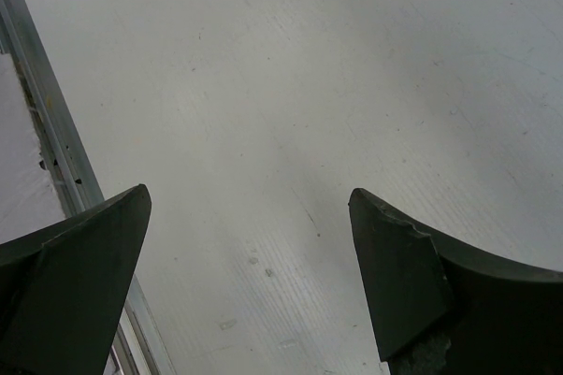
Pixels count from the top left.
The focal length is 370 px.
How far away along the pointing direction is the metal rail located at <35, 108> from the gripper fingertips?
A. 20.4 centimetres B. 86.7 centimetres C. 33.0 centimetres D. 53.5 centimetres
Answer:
A. 20.4 centimetres
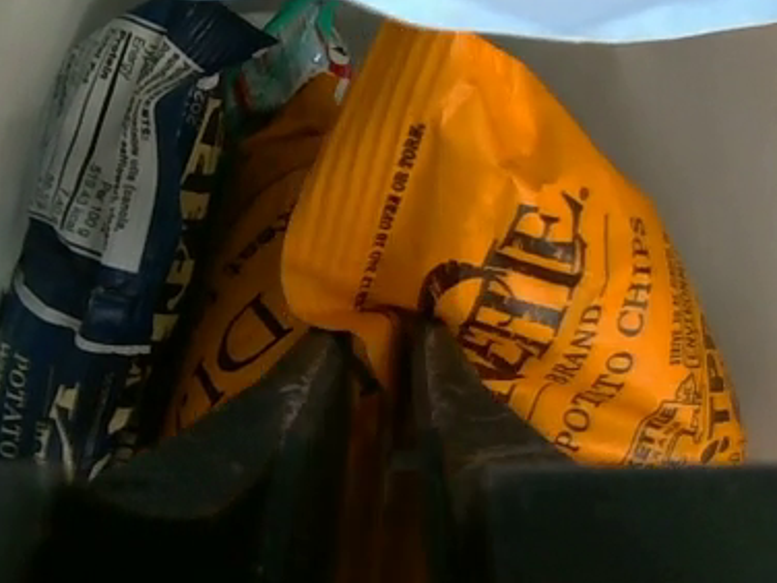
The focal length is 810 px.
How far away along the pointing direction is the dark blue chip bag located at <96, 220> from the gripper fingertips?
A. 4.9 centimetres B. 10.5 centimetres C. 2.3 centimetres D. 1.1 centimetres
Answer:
C. 2.3 centimetres
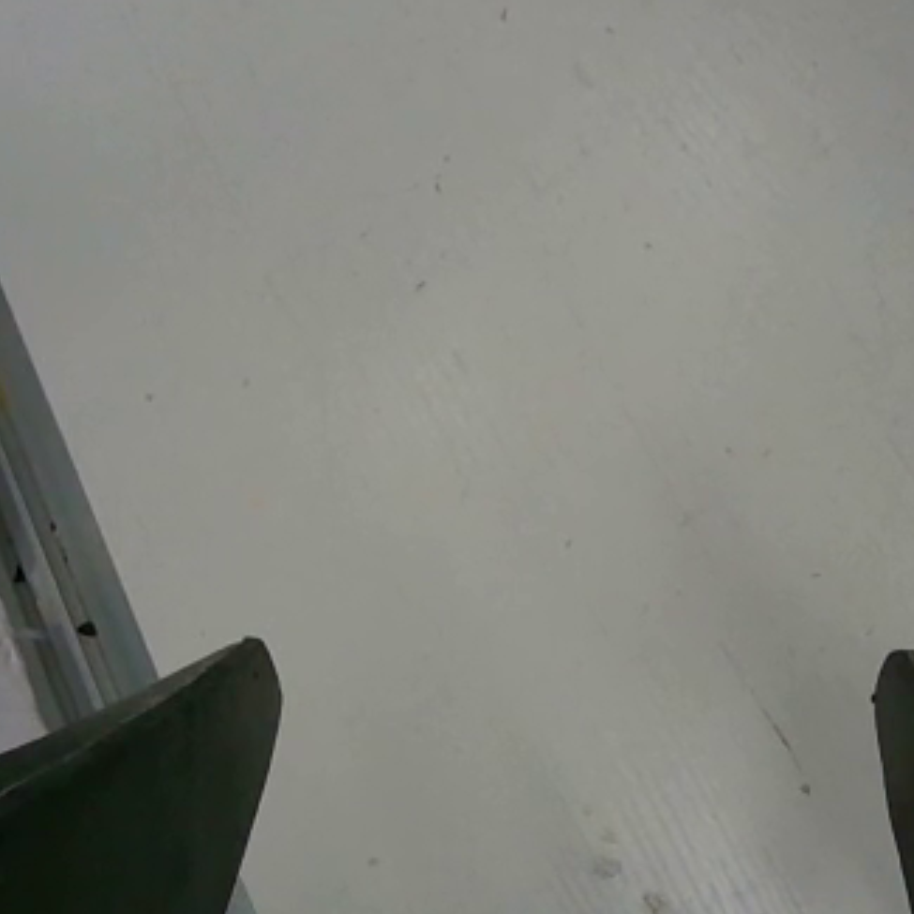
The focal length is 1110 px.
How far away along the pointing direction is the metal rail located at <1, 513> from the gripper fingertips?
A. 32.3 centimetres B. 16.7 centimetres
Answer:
B. 16.7 centimetres
